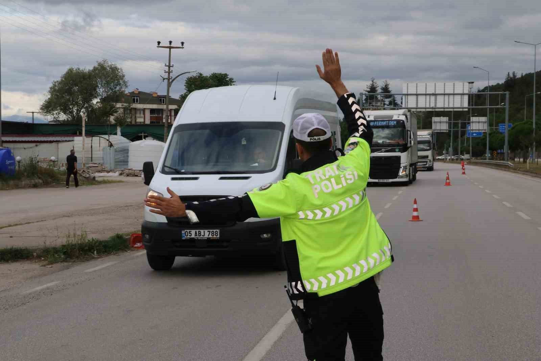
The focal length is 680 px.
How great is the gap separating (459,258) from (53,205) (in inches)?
581

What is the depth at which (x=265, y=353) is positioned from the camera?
539 cm

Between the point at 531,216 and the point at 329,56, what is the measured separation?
14.4 metres

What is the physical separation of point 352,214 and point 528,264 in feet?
23.3

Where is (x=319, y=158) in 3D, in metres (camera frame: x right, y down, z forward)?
(0.24, -0.11, 3.34)

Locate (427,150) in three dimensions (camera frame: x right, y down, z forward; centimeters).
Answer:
(1283, -245, 5578)

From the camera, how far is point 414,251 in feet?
36.6

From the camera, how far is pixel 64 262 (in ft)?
35.1

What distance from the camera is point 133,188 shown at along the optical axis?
32812 millimetres

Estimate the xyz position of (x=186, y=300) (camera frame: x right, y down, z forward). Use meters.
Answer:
(-0.93, 1.32, 7.51)

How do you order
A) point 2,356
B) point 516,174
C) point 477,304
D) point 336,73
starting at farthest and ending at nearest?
point 516,174 → point 477,304 → point 2,356 → point 336,73

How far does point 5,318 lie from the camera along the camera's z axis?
686cm

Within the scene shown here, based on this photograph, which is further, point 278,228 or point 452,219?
point 452,219

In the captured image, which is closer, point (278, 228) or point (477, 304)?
point (477, 304)

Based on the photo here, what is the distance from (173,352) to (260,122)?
17.2 ft

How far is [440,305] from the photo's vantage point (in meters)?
7.09

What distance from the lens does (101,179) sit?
4147 cm

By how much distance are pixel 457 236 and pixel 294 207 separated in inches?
411

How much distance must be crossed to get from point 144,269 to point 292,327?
13.5 feet

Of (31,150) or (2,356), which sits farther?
(31,150)

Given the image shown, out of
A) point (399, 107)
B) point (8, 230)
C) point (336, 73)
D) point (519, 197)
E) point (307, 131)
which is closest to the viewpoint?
point (307, 131)

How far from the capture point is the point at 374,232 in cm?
340

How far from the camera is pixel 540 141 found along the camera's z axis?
68.2m
